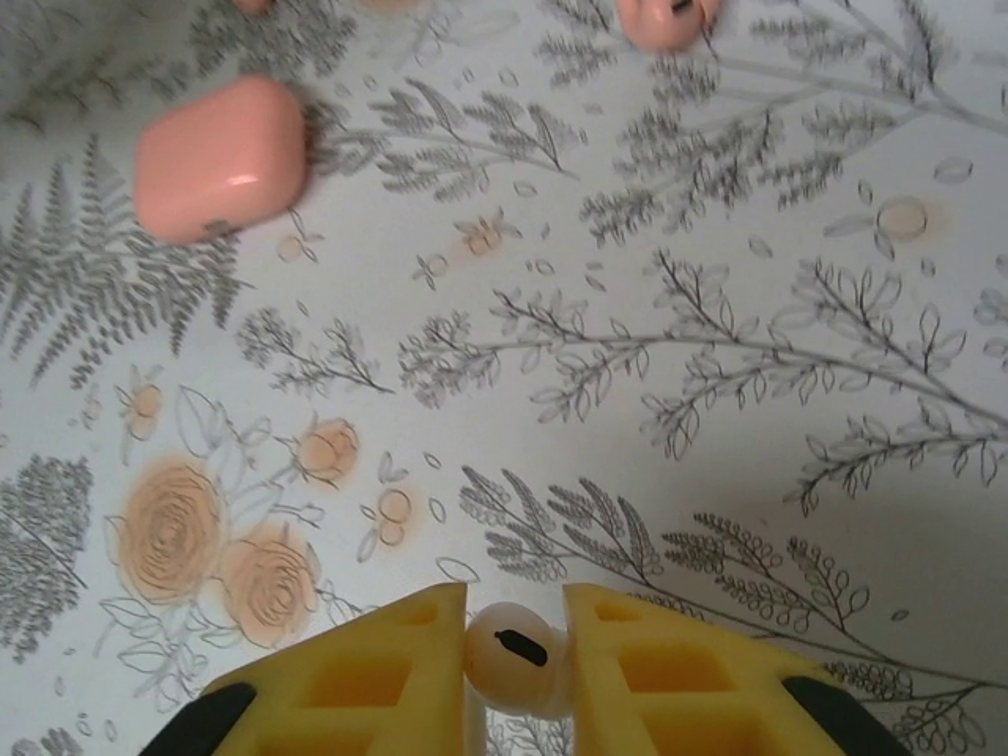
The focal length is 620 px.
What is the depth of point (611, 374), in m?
0.141
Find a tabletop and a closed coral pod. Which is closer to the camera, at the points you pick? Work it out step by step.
Tabletop: pixel (819, 268), depth ≈ 13.1 cm
Closed coral pod: pixel (221, 159), depth ≈ 17.8 cm
Comparison: 13.1 < 17.8
Closer to the camera: tabletop
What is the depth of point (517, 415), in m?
0.147
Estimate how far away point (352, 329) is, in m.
0.171
